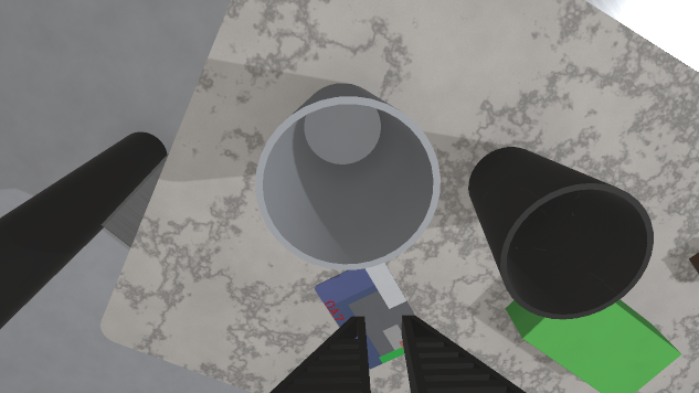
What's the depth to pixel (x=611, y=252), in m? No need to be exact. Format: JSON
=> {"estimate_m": 0.26}
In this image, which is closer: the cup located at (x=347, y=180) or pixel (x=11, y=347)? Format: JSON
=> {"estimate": "cup located at (x=347, y=180)"}
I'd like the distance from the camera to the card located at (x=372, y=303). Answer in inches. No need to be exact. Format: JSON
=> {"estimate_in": 14}
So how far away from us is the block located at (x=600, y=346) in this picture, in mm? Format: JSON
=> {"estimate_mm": 335}
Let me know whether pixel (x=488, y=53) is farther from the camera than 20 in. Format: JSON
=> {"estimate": false}
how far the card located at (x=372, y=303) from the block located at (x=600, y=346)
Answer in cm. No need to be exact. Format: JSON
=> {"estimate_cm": 16}
